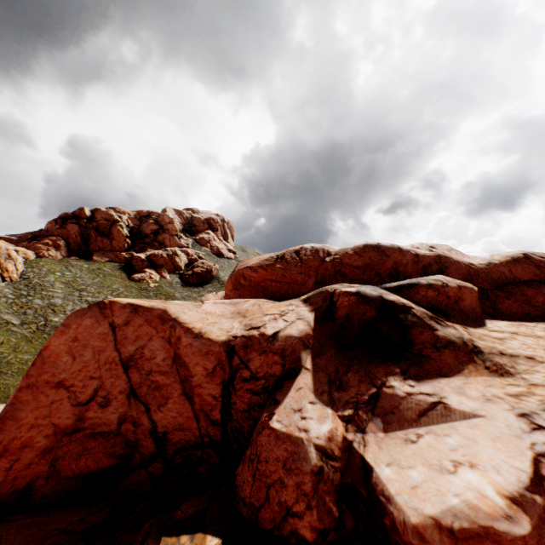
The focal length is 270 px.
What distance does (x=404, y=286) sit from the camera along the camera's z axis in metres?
19.6

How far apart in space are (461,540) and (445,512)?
619 millimetres

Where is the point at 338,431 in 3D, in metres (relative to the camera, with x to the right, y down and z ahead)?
(2.91, 6.99, 12.00)

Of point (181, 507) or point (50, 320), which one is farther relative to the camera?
point (50, 320)

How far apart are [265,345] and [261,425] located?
15.1 ft

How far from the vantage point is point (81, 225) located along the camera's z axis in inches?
2339

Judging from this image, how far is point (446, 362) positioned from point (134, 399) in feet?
60.3

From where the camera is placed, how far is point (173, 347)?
17.4 meters

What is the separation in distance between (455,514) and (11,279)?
55999 millimetres

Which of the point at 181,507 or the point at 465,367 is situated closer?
the point at 181,507

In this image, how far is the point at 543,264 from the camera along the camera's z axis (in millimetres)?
22672

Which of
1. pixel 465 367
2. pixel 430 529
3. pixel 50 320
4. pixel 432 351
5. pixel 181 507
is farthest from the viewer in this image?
pixel 50 320

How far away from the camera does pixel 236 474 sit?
13.0 metres

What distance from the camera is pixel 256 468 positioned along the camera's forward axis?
1192cm

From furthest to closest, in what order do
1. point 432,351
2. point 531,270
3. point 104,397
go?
point 531,270
point 104,397
point 432,351

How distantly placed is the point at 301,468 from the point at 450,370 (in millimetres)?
9147

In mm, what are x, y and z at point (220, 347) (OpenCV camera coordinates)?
(-3192, 4542, 16609)

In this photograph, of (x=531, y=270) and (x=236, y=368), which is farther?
(x=531, y=270)

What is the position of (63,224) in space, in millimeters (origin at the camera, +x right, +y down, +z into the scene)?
(-44976, -10351, 58625)

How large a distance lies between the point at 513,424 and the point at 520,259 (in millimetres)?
18882

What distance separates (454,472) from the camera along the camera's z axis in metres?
9.08

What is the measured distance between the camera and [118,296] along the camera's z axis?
49.0m

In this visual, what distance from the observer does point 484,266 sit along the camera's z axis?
23078 mm
